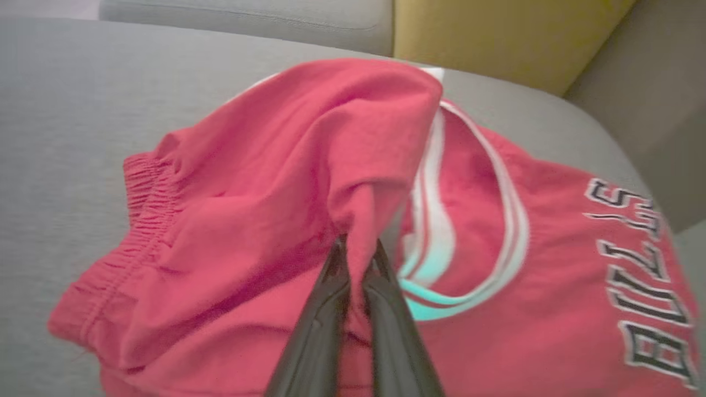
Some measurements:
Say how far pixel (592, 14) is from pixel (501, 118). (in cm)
22.9 cm
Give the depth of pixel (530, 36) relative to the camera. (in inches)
15.2 in
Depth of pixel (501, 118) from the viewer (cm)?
32.0 cm
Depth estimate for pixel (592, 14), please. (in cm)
35.4 cm
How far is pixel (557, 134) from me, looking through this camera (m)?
0.334 m
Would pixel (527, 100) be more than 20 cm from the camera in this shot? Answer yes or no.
yes
